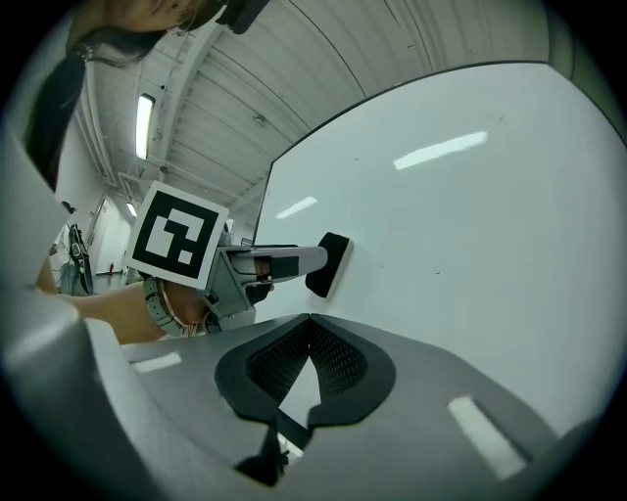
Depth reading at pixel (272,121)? The depth is 1.278 m.
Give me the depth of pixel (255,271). Somewhere near 0.129 m.
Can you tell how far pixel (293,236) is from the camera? 0.362 m, roughly.
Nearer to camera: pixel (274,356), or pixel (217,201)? Pixel (274,356) is the nearer one.
